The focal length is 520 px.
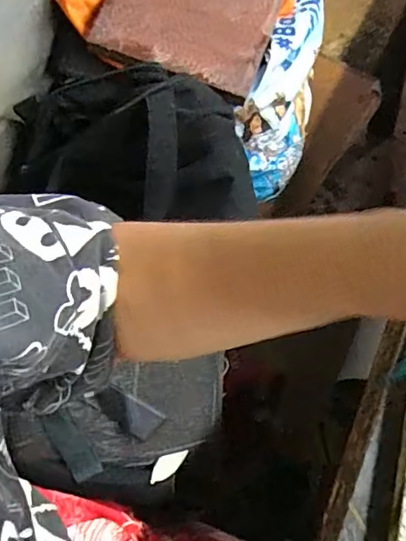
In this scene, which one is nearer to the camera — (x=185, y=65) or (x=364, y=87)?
(x=185, y=65)

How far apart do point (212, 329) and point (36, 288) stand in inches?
3.61

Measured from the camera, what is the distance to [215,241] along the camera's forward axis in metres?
0.278

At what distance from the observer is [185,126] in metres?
0.508

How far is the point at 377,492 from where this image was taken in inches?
12.75

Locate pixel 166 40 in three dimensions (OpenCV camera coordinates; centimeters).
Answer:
(-3.8, -24.3, 54.9)

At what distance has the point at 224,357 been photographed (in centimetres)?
51.0

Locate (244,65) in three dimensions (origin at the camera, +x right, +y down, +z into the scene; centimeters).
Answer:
(4.5, -21.8, 54.9)

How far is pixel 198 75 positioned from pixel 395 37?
0.583 meters

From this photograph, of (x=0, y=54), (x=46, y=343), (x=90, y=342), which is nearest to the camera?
(x=46, y=343)

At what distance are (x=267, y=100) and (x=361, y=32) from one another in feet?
1.576

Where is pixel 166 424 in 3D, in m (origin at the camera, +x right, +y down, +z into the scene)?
(-0.033, 0.143, 0.494)

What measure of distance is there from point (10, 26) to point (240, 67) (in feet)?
0.825

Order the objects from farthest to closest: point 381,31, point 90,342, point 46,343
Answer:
1. point 381,31
2. point 90,342
3. point 46,343

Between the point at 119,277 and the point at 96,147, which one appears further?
the point at 96,147

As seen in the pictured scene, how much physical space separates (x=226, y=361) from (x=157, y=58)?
12.58 inches

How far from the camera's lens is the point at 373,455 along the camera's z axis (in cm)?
33.6

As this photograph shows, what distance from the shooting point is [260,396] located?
1.031m

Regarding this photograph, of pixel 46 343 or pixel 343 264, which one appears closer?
pixel 343 264

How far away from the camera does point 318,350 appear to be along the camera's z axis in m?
0.983

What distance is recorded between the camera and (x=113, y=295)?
0.982 feet

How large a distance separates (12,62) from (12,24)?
0.132 feet

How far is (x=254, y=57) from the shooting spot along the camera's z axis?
1.806ft
